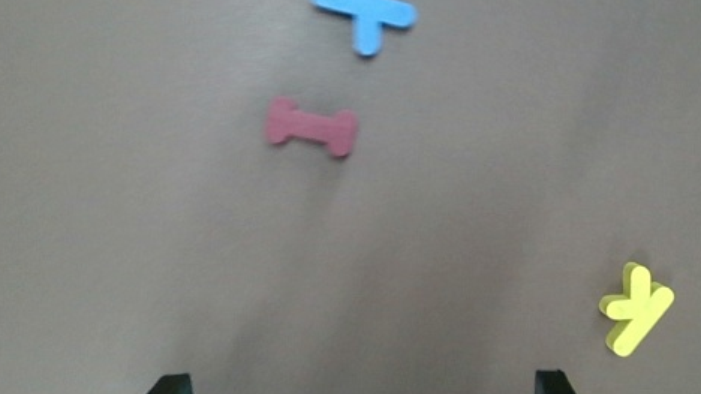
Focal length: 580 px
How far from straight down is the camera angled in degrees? 8°
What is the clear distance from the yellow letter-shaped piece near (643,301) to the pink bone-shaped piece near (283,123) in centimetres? 11.5 cm
